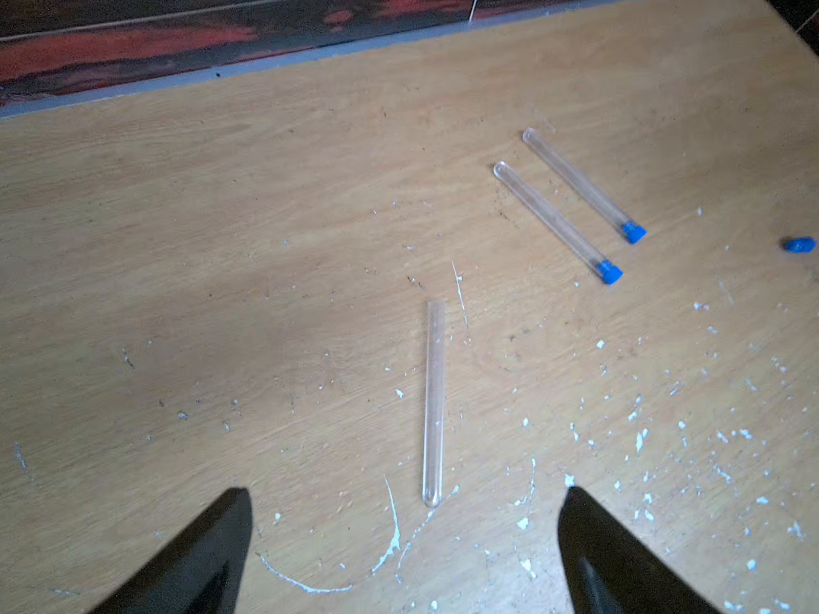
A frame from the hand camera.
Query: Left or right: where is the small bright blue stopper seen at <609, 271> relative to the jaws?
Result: right
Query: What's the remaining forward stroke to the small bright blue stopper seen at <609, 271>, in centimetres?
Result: about 24.3 centimetres
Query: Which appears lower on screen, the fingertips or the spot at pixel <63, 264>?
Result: the fingertips
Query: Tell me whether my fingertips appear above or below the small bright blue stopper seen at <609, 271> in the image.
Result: below
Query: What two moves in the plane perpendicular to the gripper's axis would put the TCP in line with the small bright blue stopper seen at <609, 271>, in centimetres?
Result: 19.9 centimetres right and 2.8 centimetres down
